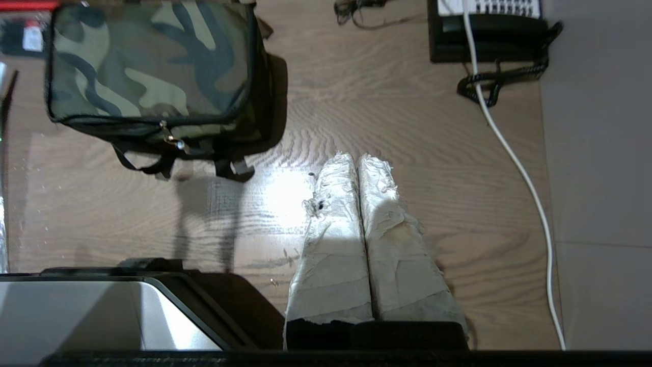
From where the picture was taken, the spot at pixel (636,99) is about 43.0 cm away.
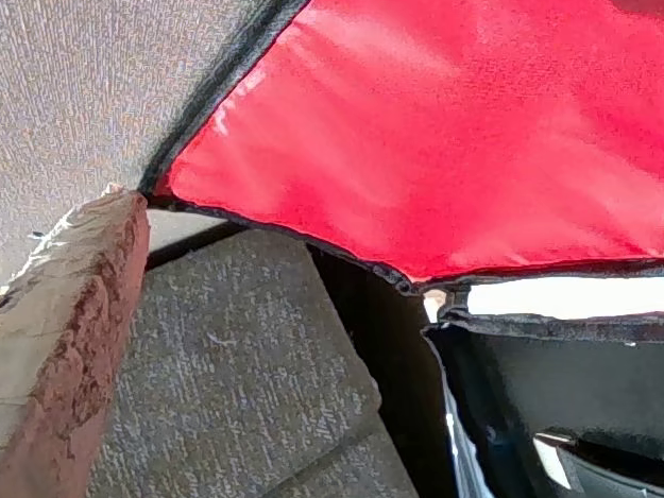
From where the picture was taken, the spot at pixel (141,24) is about 20.0 cm away.
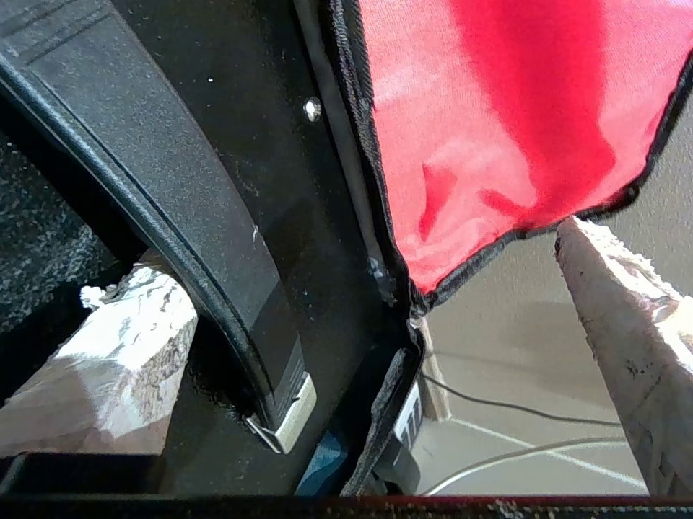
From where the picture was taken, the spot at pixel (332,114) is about 17.1 cm away.
